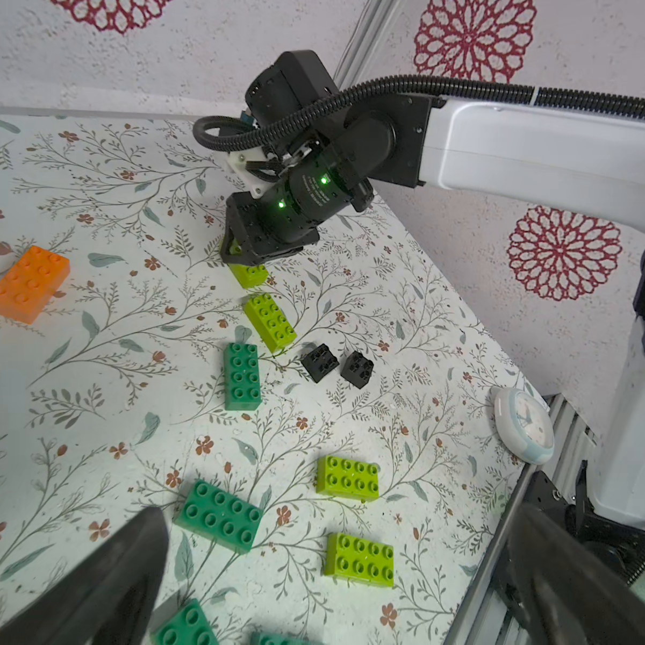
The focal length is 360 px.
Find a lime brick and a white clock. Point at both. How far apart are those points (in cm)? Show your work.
Lime brick: at (345, 478), depth ~ 36.6 cm
White clock: at (521, 413), depth ~ 55.1 cm
Difference across the image ~ 27.0 cm
Depth difference = 55.1 - 36.6 = 18.5 cm
Total distance = sqrt(difference across the image**2 + depth difference**2) = sqrt(27.0**2 + 18.5**2) = 32.7 cm
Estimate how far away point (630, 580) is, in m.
0.366
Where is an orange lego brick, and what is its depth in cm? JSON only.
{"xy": [20, 296], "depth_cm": 30.6}
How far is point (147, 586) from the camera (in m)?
0.084
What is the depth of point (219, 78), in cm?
61.2
